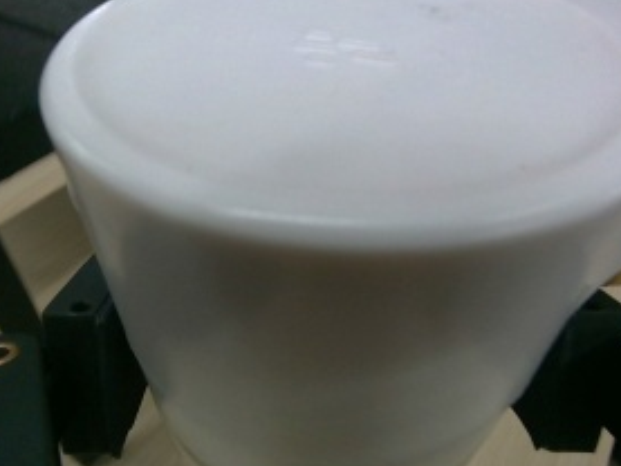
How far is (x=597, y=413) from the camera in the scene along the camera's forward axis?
0.08 metres

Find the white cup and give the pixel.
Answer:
(328, 231)

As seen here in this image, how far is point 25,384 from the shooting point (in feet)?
0.19

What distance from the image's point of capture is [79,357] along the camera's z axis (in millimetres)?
71

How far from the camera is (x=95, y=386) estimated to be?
7.2cm

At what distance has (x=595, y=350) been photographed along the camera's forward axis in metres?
0.08

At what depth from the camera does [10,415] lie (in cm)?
5.5

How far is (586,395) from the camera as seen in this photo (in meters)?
0.08

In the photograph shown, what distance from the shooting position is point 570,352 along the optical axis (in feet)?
0.26
